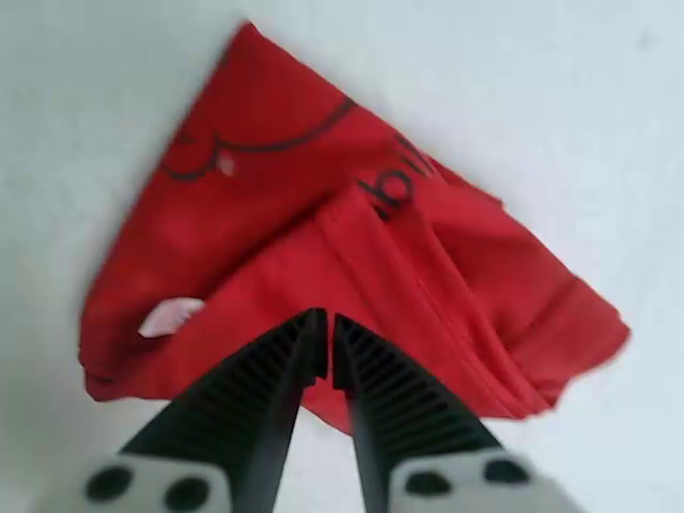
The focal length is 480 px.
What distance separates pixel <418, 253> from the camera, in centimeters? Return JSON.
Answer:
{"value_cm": 17.9}
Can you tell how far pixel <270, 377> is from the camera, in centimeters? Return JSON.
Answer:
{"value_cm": 10.4}
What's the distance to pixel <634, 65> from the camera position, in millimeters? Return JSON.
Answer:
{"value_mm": 189}
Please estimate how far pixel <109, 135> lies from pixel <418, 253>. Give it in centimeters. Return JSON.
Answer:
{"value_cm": 13.1}
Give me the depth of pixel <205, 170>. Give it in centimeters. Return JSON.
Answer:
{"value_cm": 18.4}
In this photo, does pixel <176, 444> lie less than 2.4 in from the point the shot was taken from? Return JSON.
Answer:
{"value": false}
